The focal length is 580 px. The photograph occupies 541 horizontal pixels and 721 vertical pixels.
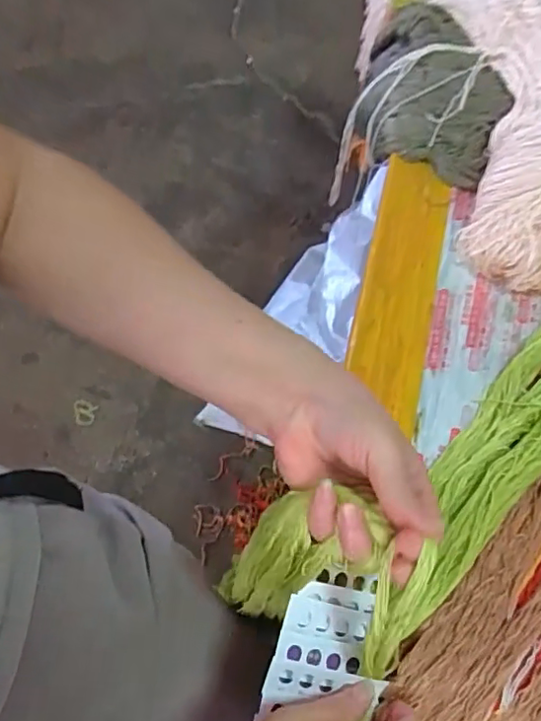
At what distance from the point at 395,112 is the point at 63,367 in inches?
30.44

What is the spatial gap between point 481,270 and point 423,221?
0.237 ft

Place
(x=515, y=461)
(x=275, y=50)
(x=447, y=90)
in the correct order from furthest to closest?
(x=275, y=50)
(x=447, y=90)
(x=515, y=461)

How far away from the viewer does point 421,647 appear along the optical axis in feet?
1.131

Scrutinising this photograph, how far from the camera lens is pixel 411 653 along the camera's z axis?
1.117ft

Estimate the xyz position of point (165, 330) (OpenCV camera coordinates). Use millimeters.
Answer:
(-61, -11, 364)

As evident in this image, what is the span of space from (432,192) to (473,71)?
0.409 ft

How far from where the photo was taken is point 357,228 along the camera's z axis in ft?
2.895

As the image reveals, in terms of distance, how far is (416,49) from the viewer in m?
0.639

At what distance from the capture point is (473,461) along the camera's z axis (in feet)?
1.424

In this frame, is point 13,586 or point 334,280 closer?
point 13,586

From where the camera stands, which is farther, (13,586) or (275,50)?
(275,50)

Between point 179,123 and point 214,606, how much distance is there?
1296 millimetres

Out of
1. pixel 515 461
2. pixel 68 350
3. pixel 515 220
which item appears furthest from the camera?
pixel 68 350

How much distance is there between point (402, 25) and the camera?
0.646 metres

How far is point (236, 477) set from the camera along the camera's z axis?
1.057 meters

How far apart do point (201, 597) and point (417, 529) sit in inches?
10.15

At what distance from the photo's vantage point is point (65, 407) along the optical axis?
3.780 ft

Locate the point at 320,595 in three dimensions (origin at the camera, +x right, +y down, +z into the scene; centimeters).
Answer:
(3.4, 16.0, 36.4)

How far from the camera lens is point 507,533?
405mm

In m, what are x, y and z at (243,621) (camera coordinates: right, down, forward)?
(-0.024, 0.248, 0.504)

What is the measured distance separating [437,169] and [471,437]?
0.266 meters

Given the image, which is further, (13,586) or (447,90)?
(447,90)
